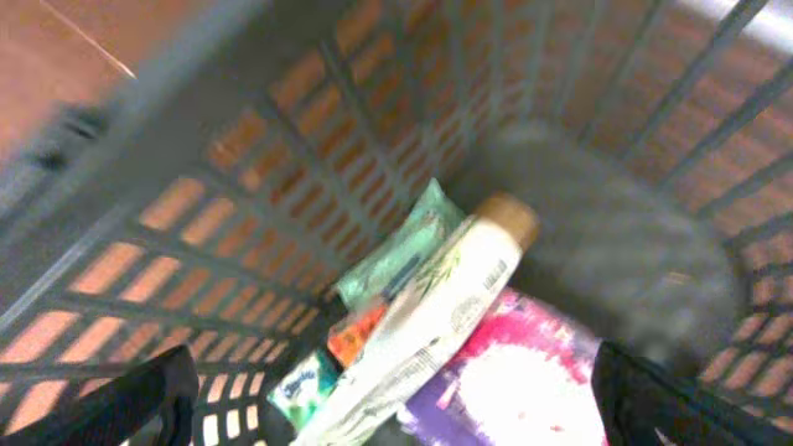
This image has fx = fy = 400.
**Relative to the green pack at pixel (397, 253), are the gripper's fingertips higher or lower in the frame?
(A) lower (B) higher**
(A) lower

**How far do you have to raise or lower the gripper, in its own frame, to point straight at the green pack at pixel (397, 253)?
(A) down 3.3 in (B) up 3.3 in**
(A) down 3.3 in

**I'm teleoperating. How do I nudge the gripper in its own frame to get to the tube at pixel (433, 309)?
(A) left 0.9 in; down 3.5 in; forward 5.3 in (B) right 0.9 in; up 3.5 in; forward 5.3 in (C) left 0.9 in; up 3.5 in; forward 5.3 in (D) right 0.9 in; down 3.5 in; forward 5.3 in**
(D) right 0.9 in; down 3.5 in; forward 5.3 in

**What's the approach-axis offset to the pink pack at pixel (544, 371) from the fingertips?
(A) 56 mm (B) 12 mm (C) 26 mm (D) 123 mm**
(D) 123 mm

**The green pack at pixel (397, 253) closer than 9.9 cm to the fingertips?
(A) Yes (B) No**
(B) No

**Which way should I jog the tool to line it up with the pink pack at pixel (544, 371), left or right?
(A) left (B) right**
(B) right

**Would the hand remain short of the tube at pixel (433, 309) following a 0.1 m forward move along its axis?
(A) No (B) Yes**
(B) Yes

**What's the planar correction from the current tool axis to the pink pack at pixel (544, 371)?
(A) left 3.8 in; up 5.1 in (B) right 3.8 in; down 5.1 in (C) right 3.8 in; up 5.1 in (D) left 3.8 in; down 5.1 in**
(B) right 3.8 in; down 5.1 in

